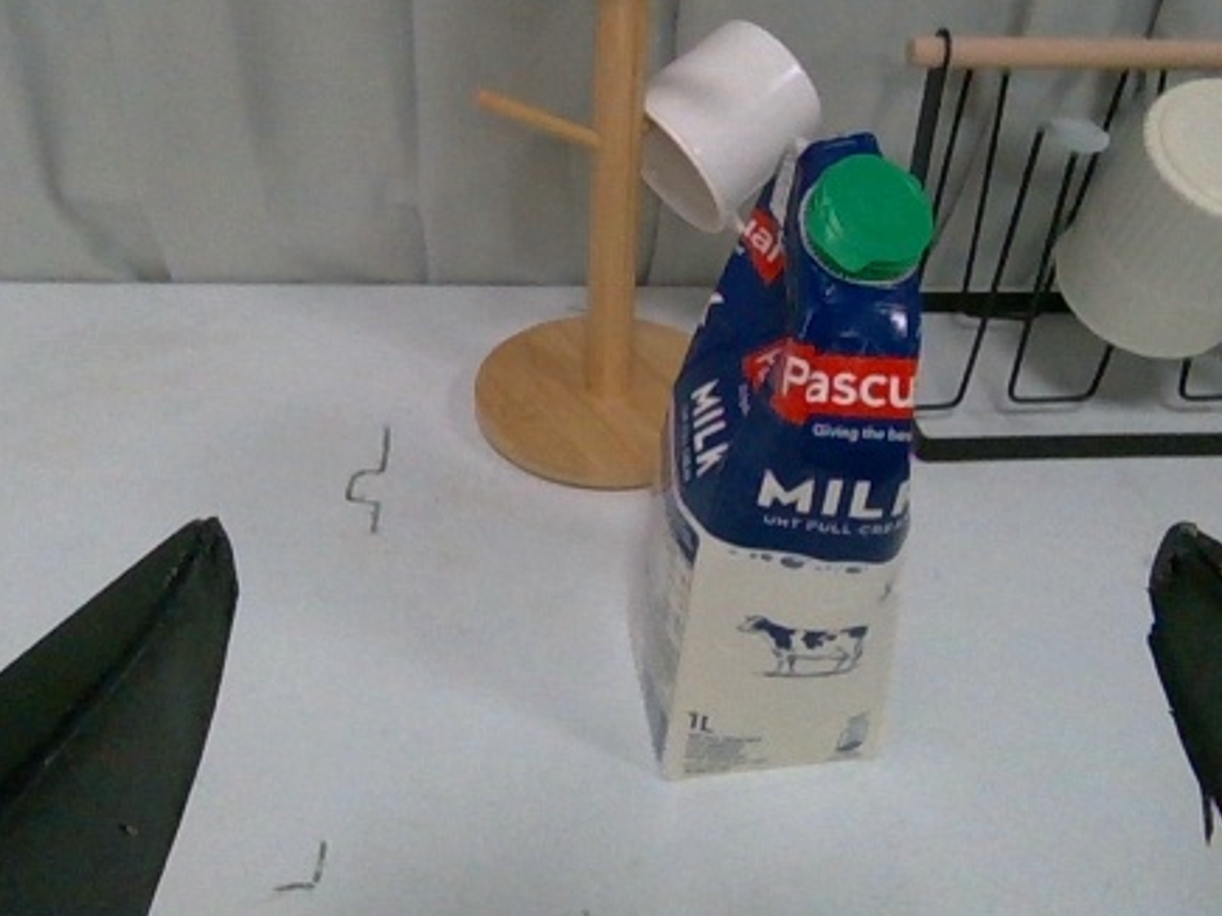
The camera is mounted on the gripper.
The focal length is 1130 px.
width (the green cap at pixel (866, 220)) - 1.2 in
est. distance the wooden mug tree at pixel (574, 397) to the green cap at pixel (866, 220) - 10.7 in
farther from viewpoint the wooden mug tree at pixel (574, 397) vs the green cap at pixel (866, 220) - the wooden mug tree
